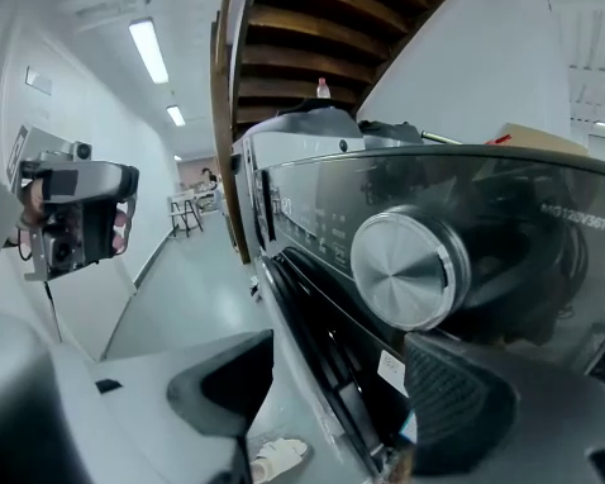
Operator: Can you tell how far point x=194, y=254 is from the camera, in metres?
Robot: Maybe 2.465 metres.
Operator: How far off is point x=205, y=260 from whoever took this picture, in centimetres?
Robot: Approximately 222.5 centimetres.
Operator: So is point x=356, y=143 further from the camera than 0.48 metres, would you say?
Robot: Yes
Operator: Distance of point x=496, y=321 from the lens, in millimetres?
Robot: 53 millimetres.
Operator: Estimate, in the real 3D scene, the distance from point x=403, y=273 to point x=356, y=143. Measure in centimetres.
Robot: Close to 83.4 centimetres.
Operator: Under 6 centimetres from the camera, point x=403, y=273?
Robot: No
